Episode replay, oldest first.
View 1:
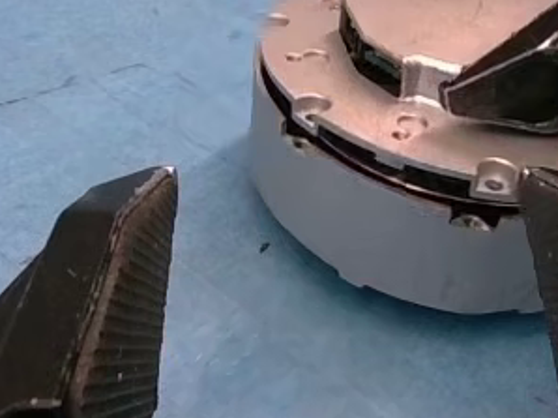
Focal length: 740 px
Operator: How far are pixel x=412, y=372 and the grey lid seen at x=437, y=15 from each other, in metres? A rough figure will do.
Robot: 0.07 meters
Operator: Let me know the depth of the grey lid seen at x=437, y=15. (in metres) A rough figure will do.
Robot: 0.15 meters
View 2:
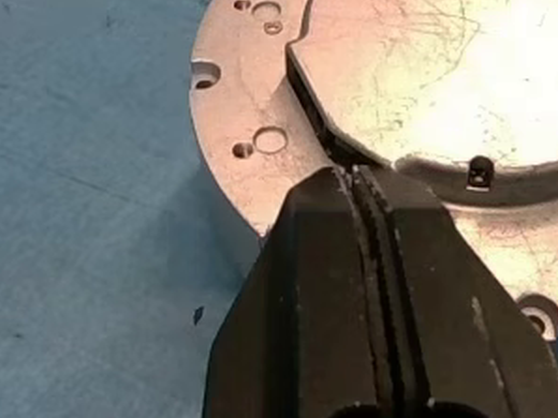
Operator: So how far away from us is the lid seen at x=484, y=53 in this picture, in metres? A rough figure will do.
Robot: 0.11 meters
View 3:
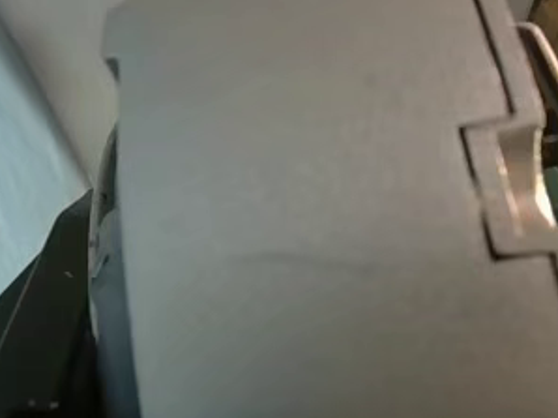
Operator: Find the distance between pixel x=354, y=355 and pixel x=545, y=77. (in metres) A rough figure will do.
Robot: 0.03 meters
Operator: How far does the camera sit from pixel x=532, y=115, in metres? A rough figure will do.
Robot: 0.06 meters
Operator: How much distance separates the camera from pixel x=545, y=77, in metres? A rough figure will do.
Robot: 0.07 meters
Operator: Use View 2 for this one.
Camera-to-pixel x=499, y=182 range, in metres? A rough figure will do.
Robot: 0.10 meters
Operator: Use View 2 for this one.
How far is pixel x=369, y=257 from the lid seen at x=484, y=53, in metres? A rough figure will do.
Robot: 0.05 meters
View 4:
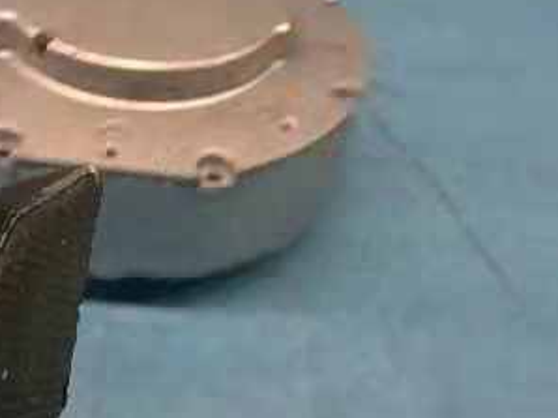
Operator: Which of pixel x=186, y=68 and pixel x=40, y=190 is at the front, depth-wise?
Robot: pixel x=40, y=190
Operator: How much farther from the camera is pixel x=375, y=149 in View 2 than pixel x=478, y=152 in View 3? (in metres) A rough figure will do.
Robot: 0.04 meters
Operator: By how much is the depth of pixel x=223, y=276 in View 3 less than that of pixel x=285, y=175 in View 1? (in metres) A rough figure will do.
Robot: 0.09 meters
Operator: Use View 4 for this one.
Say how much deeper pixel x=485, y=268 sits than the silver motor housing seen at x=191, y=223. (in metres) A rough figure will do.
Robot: 0.03 meters
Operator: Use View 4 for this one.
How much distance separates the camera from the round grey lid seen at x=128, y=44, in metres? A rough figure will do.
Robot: 0.16 meters
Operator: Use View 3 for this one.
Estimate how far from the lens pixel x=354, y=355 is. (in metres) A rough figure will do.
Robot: 0.06 meters
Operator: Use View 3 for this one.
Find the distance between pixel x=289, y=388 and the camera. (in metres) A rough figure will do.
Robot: 0.06 meters
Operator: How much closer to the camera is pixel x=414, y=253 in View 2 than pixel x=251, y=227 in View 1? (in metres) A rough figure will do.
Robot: 0.10 meters
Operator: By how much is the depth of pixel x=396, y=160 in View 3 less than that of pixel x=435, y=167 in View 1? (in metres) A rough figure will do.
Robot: 0.06 meters
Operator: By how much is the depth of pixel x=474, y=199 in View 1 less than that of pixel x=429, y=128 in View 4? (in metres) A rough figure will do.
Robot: 0.11 meters
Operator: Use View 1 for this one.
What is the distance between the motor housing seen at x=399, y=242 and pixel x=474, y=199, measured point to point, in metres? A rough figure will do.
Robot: 0.02 meters
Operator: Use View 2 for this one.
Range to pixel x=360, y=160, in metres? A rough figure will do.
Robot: 0.11 meters
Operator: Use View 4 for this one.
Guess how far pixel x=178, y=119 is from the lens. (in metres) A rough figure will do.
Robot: 0.16 meters
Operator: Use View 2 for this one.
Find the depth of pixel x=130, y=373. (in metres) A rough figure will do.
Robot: 0.13 meters
